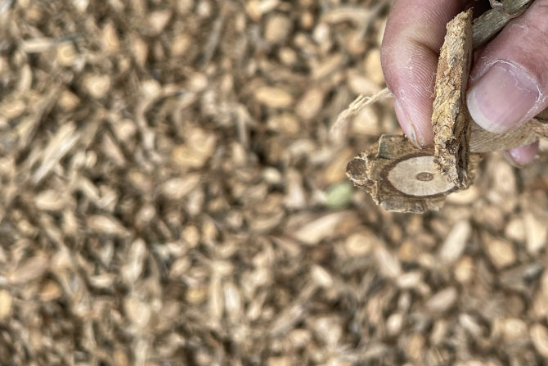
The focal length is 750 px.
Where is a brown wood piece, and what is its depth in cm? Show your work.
Pixel: (453, 101)
Edges: (450, 180), (458, 15)
Size in pixels = √((458 - 450)² + (180 - 15)²) = 165 px
True size ≈ 4.0 cm
Depth = focal length · true size / size in pixels = 750 · 4.0 / 165 = 18.2 cm
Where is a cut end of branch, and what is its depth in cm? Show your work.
Pixel: (400, 176)
Edges: (355, 158), (447, 193)
Size in pixels = √((447 - 355)² + (193 - 158)²) = 98 px
True size ≈ 2.7 cm
Depth = focal length · true size / size in pixels = 750 · 2.7 / 98 = 20.7 cm
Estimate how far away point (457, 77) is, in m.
0.180
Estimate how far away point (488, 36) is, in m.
0.195
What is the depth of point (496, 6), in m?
0.187
